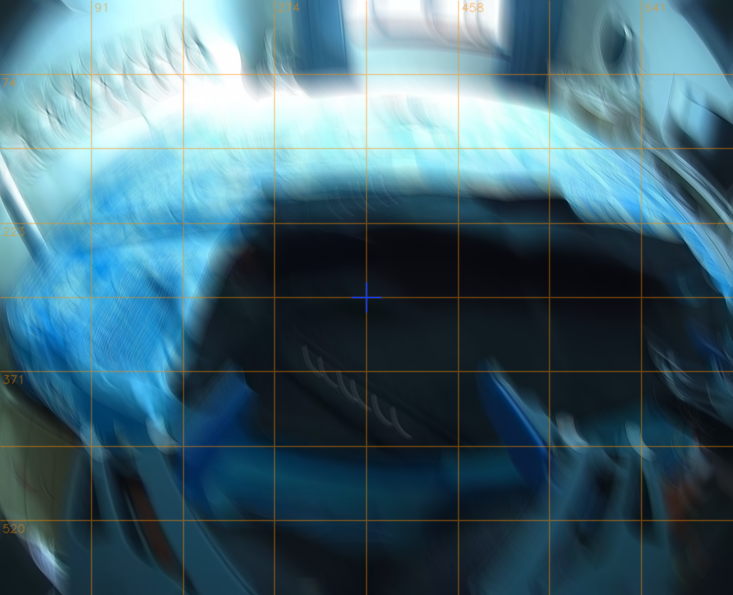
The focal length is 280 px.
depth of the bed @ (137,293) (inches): 10.9
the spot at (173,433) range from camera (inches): 2.5
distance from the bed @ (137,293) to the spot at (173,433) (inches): 12.7
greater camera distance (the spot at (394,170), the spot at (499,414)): spot at (394,170)
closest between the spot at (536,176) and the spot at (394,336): spot at (394,336)
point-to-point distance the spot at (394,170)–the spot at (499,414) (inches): 16.4
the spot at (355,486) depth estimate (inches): 6.6
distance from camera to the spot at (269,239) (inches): 10.7
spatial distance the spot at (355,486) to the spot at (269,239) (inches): 9.4
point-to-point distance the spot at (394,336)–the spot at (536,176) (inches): 17.8
